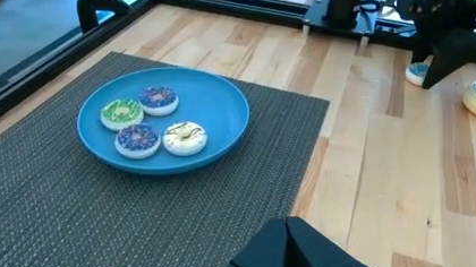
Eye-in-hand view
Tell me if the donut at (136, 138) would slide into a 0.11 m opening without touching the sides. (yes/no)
Yes.
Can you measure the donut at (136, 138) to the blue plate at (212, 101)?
12.1 cm.
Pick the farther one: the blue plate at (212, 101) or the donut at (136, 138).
The blue plate.
